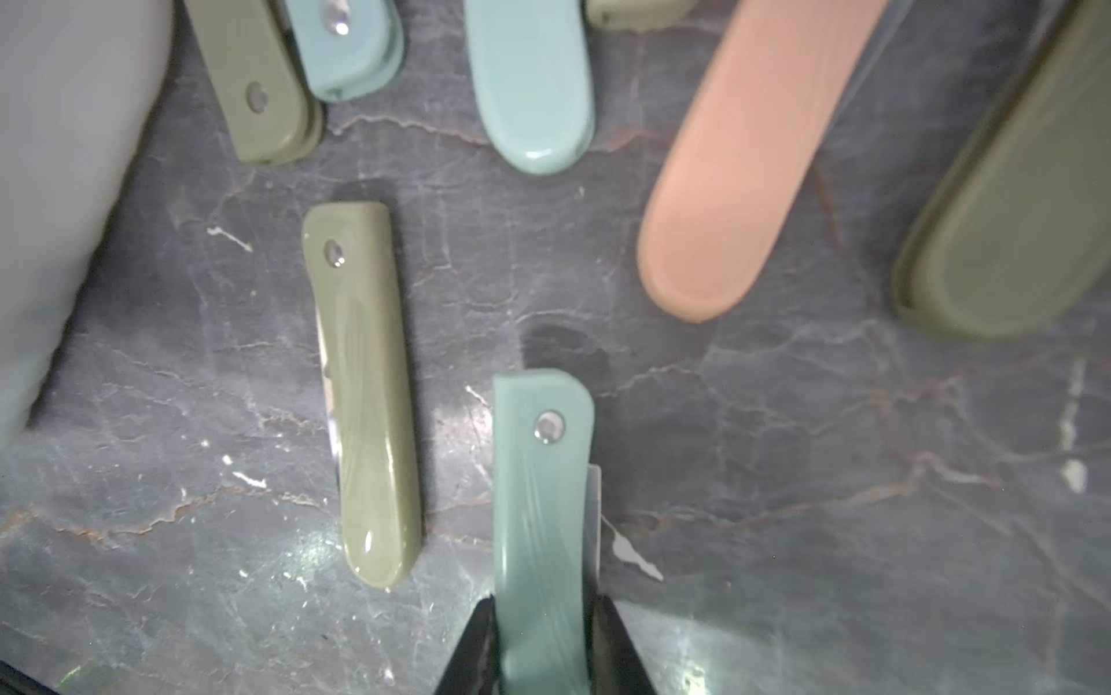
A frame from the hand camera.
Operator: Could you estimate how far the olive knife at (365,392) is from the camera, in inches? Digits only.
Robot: 3.8
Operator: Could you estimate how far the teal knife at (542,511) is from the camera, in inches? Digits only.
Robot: 3.3
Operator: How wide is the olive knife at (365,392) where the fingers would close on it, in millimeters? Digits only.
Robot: 24
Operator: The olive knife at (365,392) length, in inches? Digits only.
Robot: 3.8
